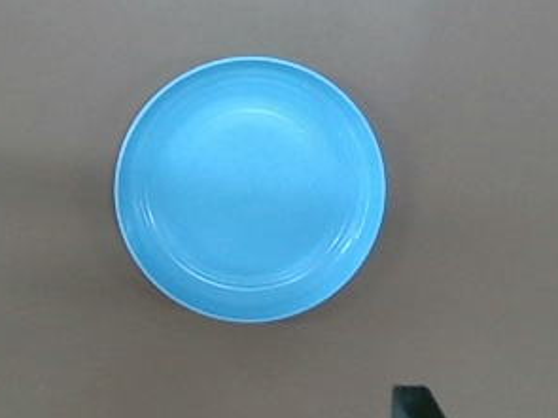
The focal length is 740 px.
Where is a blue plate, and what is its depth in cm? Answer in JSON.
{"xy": [248, 193], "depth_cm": 55.3}
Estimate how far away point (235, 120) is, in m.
0.547
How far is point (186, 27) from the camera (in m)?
0.546
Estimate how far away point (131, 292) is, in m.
0.569
